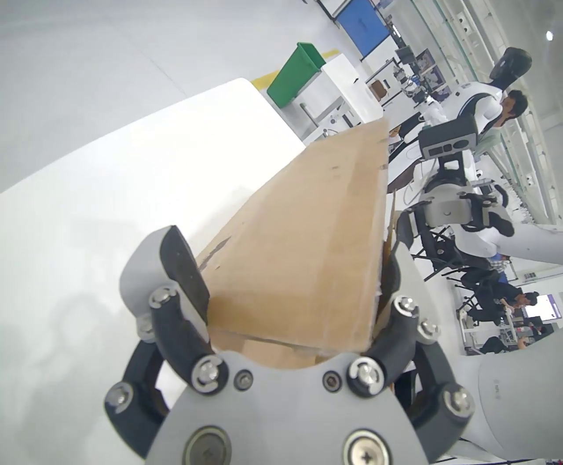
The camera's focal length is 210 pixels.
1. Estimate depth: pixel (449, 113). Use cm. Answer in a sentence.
The camera is separated from pixel (449, 113) by 136.8 cm.
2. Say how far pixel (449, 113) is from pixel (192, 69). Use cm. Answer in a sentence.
As the crow flies, pixel (449, 113) to pixel (192, 69) is 175.8 cm.
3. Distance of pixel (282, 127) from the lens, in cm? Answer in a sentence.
The z-distance from the camera to pixel (282, 127) is 60.9 cm.
